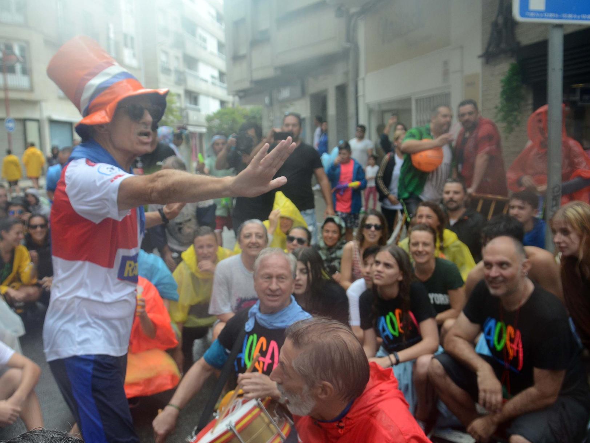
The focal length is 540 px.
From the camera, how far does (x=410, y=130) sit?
15.6 feet

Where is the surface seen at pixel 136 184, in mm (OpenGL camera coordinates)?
(-405, 95, -1363)

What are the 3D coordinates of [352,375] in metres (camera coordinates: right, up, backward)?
(0.14, -0.38, -1.32)

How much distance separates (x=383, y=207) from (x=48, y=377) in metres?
3.34

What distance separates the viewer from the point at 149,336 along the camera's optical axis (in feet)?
9.55

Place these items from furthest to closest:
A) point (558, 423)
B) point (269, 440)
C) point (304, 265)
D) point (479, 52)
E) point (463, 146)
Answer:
1. point (479, 52)
2. point (463, 146)
3. point (304, 265)
4. point (558, 423)
5. point (269, 440)

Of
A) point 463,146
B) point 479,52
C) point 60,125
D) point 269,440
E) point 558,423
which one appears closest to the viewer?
point 269,440

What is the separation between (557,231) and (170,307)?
230cm

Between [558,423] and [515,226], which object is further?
[515,226]

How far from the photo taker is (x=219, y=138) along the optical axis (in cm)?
581

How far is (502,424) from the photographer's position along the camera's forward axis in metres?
2.21

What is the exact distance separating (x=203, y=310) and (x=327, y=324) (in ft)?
7.71

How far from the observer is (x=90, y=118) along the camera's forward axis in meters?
1.56

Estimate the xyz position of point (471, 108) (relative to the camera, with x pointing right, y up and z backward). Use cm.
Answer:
(135, 86, -422)

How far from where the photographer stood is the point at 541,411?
6.92 feet

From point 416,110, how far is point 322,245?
10.1ft

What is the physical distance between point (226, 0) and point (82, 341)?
20.8 ft

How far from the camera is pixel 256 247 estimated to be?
319cm

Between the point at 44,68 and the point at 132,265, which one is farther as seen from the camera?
the point at 44,68

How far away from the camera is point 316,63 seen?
11.8 meters

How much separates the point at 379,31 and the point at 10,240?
488 centimetres

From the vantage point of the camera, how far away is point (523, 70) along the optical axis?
5331mm
